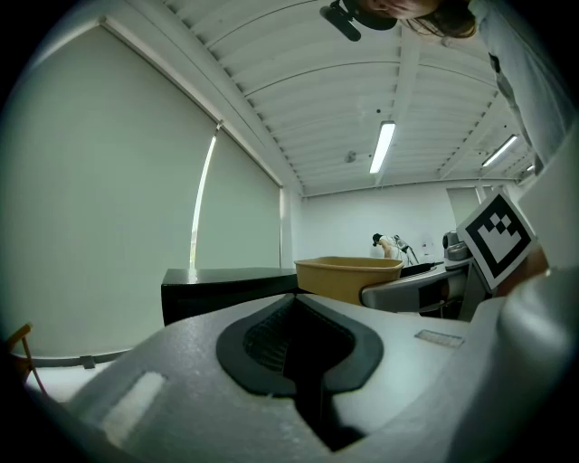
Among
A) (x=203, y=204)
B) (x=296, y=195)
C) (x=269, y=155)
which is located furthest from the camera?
(x=296, y=195)

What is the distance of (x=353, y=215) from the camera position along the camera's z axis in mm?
3089

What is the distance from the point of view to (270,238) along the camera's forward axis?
2.260m

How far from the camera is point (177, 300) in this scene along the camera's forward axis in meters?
0.137

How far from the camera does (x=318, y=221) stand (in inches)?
131.73

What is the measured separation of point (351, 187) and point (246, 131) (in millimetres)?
2633

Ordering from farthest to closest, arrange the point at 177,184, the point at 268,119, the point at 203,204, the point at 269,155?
the point at 269,155
the point at 268,119
the point at 203,204
the point at 177,184

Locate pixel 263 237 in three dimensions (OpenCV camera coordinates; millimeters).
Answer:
(-403, 116, 2042)

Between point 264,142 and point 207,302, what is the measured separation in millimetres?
2141

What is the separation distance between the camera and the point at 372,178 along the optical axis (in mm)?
2939

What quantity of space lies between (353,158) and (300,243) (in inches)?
78.49

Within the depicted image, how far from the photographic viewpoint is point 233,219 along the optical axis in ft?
4.827

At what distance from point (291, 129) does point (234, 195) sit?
1.312 meters

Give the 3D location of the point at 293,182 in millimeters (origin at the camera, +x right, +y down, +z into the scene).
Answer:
(72, -1044, 2894)

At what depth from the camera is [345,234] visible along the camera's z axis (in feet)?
10.062

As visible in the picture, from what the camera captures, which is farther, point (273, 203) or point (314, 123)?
point (273, 203)

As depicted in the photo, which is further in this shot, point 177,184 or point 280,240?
point 280,240

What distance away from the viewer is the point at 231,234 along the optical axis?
1.415 m

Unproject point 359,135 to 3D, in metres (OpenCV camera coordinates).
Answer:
(1.106, -1.514, 1.789)

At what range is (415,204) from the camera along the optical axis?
2605 millimetres

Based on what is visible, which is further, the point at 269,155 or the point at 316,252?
the point at 316,252

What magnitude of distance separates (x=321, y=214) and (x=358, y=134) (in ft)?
6.474

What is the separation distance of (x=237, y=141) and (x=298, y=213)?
195.3cm
